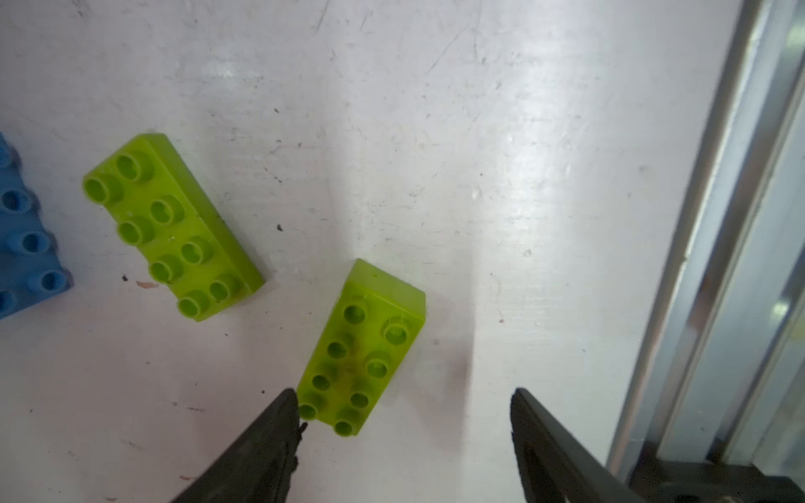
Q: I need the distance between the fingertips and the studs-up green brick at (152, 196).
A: Around 11.3 centimetres
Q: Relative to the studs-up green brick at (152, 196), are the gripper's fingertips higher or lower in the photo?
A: Lower
